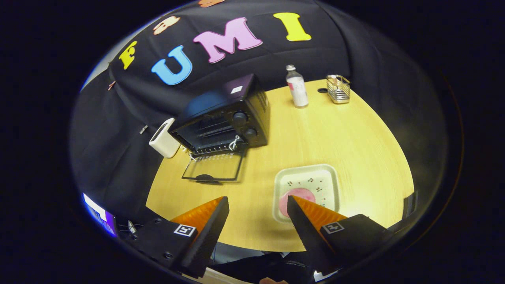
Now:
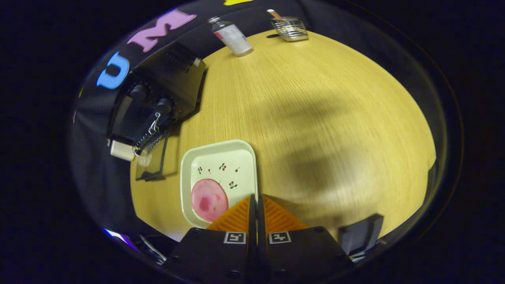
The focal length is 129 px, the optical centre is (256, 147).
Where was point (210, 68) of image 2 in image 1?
[271, 108]
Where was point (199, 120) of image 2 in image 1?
[267, 151]
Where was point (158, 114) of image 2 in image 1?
[237, 137]
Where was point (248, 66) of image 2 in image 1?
[305, 120]
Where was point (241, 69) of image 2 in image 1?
[300, 121]
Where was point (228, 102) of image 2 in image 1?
[292, 145]
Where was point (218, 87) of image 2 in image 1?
[283, 131]
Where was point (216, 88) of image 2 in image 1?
[281, 130]
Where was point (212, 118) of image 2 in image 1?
[280, 153]
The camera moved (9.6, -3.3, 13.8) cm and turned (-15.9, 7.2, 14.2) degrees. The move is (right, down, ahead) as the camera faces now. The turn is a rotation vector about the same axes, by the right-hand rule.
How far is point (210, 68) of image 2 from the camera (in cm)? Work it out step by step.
Same point in image 1: (271, 108)
Lens distortion: too large to triangulate
Depth by eye ≈ 35.1 cm
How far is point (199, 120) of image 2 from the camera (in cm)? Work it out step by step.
Same point in image 1: (267, 151)
Lens distortion: too large to triangulate
Depth by eye ≈ 25.0 cm
